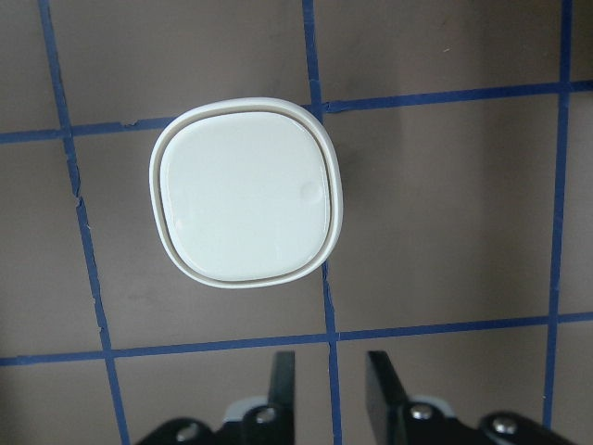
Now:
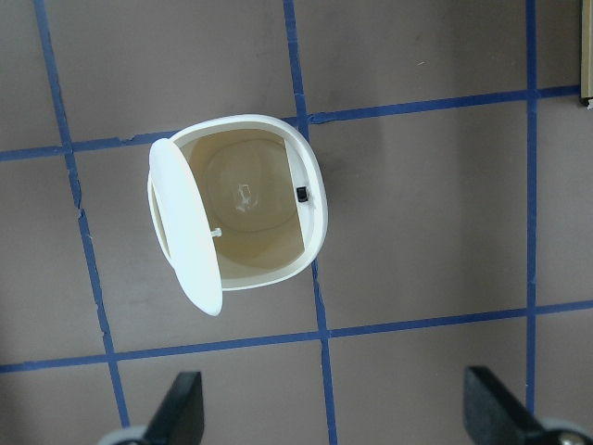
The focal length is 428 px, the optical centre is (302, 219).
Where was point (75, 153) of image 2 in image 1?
[74, 137]
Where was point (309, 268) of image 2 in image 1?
[320, 267]
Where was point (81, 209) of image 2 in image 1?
[79, 198]
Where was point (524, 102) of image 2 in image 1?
[556, 95]
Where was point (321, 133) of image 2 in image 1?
[336, 124]
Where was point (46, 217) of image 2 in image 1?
[43, 204]
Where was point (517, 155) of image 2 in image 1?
[546, 152]
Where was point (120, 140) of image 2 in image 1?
[122, 125]
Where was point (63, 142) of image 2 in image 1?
[62, 125]
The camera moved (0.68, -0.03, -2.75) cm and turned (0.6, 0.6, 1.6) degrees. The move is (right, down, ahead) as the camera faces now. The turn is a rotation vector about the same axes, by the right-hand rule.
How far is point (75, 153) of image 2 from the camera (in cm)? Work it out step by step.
Same point in image 1: (74, 137)
Lens distortion: small
Without the rotation = (74, 137) rotated by (-0.6, -0.6, -1.6) degrees = (66, 148)
Shift in x = 66 − 75 = -9 px, too small to triangulate
Depth by eye ≈ 44.1 cm
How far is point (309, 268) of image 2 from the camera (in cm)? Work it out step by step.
Same point in image 1: (320, 267)
Lens distortion: small
Without the rotation = (320, 267) rotated by (-0.6, -0.6, -1.6) degrees = (317, 271)
Shift in x = 317 − 309 = 8 px, too small to triangulate
Depth by eye ≈ 47.3 cm
